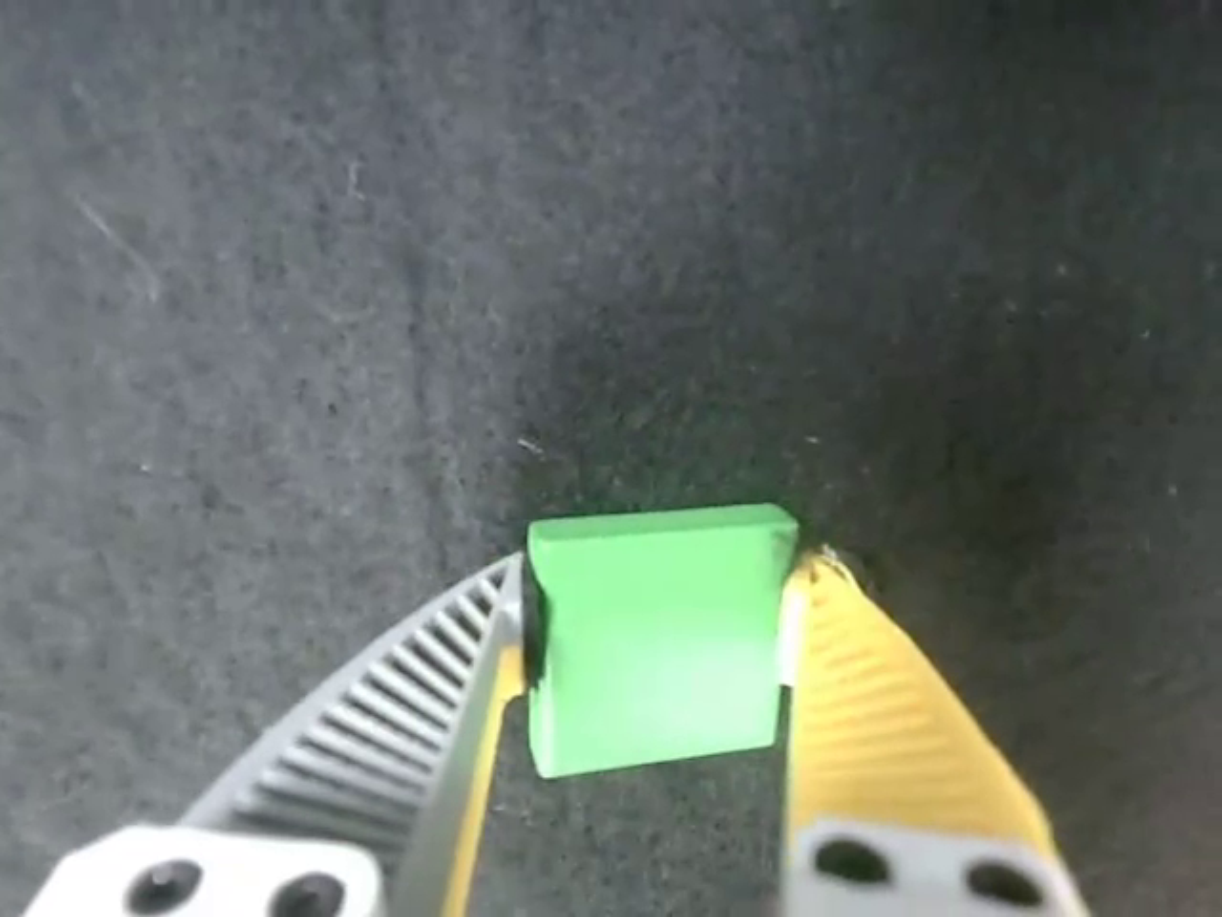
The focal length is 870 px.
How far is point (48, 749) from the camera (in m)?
0.142
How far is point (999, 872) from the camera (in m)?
0.072
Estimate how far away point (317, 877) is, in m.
0.070
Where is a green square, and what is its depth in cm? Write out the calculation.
Location: (659, 635)
Edges: (535, 648), (777, 633)
Span in pixels = √((777 - 535)² + (648 - 633)²) = 242 px
True span ≈ 3.5 cm
Depth = focal length · true span / span in pixels = 870 · 3.5 / 242 = 12.6 cm
